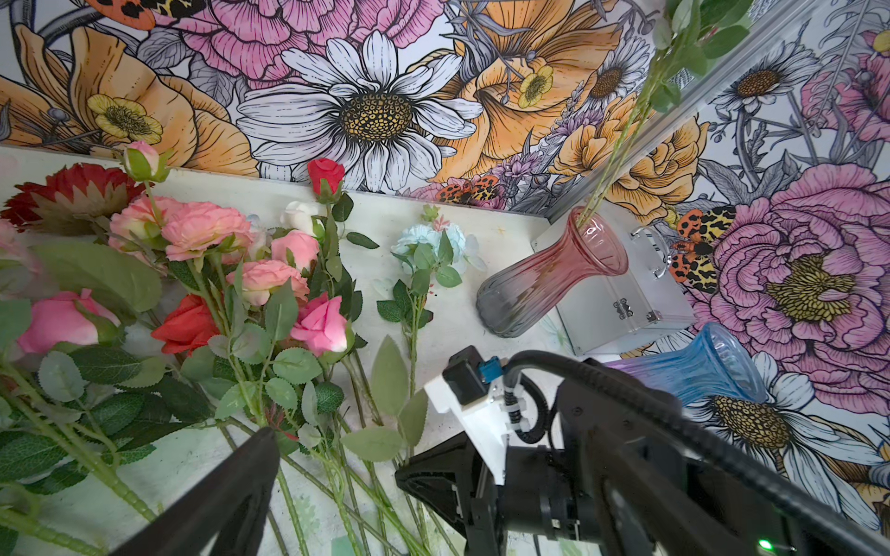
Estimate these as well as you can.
closest to claw, the red-tinted vase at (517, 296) or the red rose at (187, 329): The red rose.
